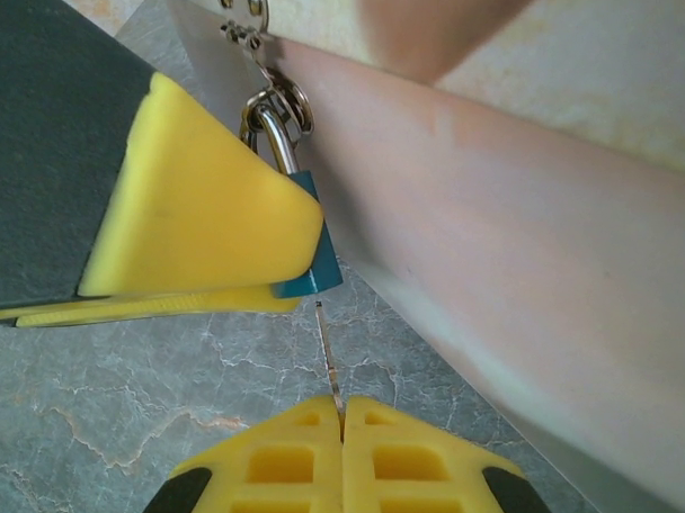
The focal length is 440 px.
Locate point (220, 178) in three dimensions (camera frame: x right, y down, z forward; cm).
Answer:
(-1.9, -1.2, 7.0)

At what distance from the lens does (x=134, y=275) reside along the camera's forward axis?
62 millimetres

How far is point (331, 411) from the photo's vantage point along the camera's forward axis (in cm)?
8.5

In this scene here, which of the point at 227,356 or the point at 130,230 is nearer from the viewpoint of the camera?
the point at 130,230

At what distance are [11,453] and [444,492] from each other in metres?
0.334

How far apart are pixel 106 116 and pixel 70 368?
29.3 cm

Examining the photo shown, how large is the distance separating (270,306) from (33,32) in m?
0.067

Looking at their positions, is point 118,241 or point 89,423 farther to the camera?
point 89,423

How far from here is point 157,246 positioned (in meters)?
0.064

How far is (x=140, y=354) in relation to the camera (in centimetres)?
26.8

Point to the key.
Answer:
(329, 365)

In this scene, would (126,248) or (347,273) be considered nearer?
(126,248)

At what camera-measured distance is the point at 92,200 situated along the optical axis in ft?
0.203

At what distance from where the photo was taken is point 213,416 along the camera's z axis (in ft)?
0.724

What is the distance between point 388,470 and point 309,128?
6.9 centimetres

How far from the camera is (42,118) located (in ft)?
0.202

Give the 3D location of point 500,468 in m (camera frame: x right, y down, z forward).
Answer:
(0.023, 0.031, 0.064)

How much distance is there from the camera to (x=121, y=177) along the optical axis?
6.3 cm
